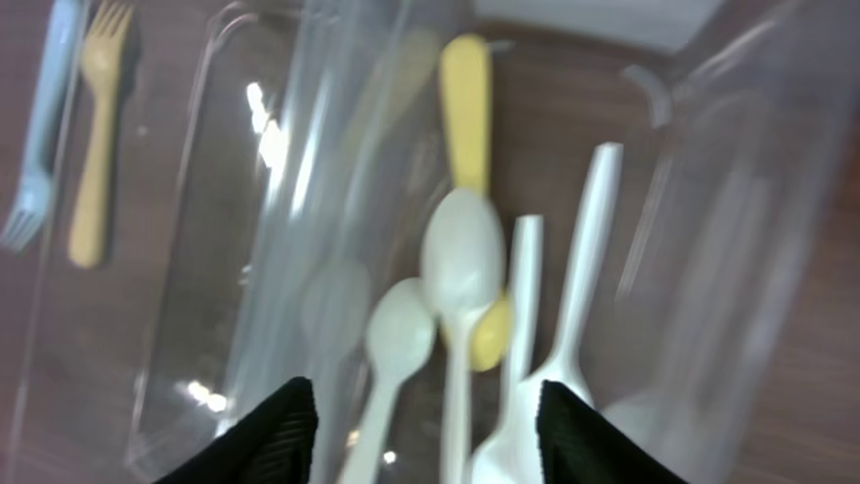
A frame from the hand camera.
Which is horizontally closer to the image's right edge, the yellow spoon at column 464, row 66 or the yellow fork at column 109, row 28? the yellow spoon
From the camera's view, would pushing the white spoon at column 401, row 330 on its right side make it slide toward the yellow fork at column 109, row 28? yes
